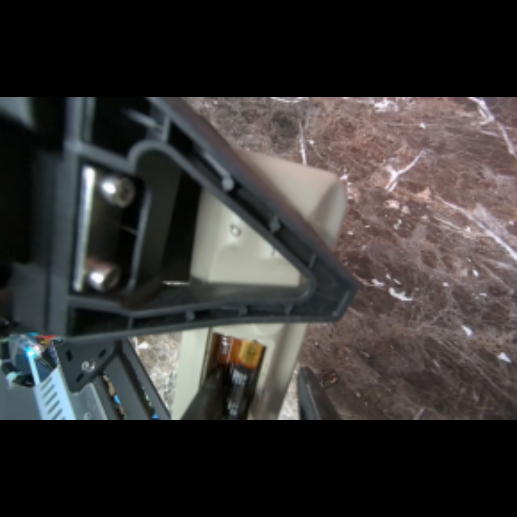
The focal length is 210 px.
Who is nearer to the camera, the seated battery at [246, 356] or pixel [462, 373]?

The seated battery at [246, 356] is closer to the camera.

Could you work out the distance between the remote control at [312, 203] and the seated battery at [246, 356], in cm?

The distance is about 5.8 cm.

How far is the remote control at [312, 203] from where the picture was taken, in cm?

Depth: 6.2 cm.

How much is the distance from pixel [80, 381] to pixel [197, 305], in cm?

Looks like 30.2 cm.

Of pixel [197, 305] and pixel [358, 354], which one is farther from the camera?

Pixel [358, 354] is the more distant one.

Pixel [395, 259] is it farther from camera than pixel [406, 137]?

no

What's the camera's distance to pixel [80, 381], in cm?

Depth: 25.0 cm.

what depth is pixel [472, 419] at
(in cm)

Roughly 16.4 cm from the viewpoint.

